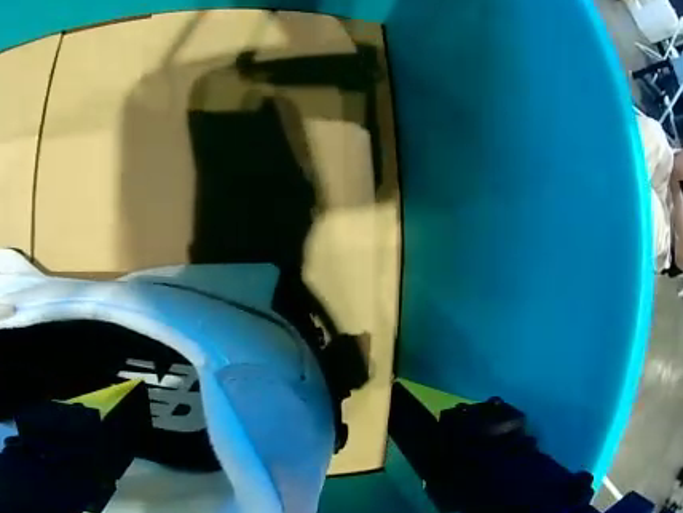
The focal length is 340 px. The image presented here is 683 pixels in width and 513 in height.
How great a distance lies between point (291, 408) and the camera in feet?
0.23

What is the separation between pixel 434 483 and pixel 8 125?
278 mm

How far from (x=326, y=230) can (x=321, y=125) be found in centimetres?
5.8

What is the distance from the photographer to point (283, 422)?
0.07 m

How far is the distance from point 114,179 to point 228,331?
0.415 ft

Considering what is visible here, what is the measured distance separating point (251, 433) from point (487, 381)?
0.09m

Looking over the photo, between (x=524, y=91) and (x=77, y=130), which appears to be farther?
(x=77, y=130)

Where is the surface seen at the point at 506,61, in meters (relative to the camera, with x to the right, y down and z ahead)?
(0.060, -0.065, 0.092)

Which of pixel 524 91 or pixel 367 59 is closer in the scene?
pixel 524 91

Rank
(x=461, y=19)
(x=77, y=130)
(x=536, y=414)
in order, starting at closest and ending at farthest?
(x=536, y=414) → (x=461, y=19) → (x=77, y=130)

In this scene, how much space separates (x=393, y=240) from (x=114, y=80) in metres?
0.19

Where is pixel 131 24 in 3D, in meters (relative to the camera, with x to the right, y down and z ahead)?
(-0.121, -0.147, 0.143)

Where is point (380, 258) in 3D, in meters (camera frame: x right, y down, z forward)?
(0.021, 0.001, 0.182)

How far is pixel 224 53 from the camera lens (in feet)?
0.52

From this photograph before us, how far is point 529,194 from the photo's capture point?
94 mm

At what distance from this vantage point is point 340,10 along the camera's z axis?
0.562 feet

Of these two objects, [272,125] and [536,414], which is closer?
[536,414]

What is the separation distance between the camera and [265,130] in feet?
0.55

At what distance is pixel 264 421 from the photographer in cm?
6.3

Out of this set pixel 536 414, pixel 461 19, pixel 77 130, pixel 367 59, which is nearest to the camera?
pixel 536 414

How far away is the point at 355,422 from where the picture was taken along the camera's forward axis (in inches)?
7.05

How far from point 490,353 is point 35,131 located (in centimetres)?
25.8

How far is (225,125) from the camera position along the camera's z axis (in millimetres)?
160
